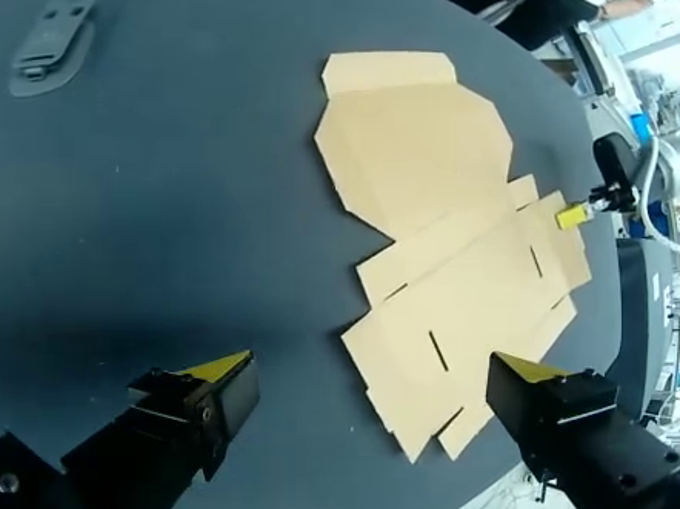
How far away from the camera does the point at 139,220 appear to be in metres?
0.185

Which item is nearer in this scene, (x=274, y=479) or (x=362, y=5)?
(x=274, y=479)

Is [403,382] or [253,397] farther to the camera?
[403,382]

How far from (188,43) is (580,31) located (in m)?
1.625

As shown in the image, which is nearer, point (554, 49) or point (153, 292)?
point (153, 292)

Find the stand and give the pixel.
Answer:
(51, 36)

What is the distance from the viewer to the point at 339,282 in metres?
0.245

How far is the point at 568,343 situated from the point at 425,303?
31.9cm

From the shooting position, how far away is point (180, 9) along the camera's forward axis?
203 millimetres

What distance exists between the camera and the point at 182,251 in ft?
0.645

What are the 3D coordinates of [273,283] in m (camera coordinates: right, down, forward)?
(-0.047, 0.020, 0.222)

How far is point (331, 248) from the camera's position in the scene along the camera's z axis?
0.245 meters

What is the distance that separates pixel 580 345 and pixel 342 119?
515mm

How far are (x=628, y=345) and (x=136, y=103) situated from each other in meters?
1.439

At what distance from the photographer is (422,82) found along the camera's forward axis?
0.315 meters

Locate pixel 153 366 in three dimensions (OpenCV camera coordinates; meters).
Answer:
(-0.123, 0.073, 0.177)

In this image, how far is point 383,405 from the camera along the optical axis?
9.69 inches

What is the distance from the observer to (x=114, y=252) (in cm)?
17.5
